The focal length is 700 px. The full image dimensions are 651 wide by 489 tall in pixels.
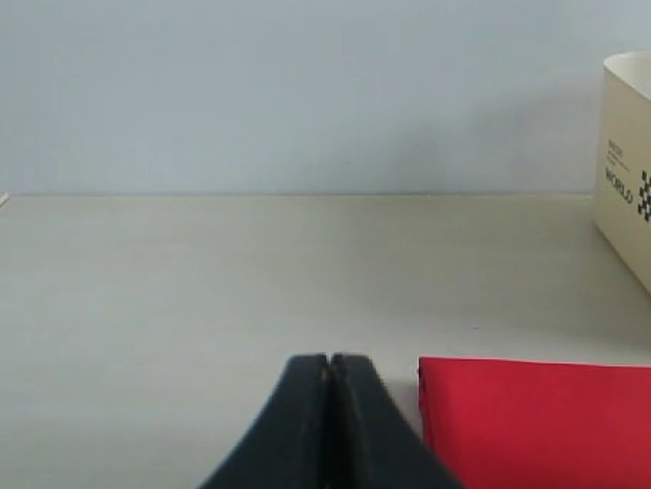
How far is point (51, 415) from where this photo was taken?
427 mm

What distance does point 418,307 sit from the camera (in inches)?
20.21

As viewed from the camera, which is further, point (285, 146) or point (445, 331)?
point (285, 146)

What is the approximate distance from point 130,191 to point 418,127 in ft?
0.978

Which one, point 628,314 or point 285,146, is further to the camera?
point 285,146

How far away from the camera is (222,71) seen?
0.652m

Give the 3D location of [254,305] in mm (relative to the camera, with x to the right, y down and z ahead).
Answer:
(-53, 45, 524)

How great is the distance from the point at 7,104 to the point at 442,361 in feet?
1.639

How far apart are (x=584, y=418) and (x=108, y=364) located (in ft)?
0.970

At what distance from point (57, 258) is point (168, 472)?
11.04 inches

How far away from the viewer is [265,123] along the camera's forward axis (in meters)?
0.673

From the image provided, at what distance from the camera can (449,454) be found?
1.101 feet

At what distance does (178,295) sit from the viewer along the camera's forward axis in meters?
0.540

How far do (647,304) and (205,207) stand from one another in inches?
15.69

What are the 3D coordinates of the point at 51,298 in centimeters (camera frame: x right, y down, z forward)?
(-21.0, 4.1, 54.4)

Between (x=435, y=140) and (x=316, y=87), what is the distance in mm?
124

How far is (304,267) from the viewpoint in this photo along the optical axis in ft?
1.885

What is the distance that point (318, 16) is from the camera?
620 mm

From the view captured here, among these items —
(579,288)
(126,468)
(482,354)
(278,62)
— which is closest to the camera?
(126,468)

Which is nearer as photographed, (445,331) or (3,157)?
(445,331)

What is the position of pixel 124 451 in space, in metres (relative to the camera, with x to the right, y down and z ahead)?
(-0.112, 0.115, 0.400)

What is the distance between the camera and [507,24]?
612mm

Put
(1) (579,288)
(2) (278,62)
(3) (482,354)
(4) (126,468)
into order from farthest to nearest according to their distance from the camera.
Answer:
(2) (278,62)
(1) (579,288)
(3) (482,354)
(4) (126,468)
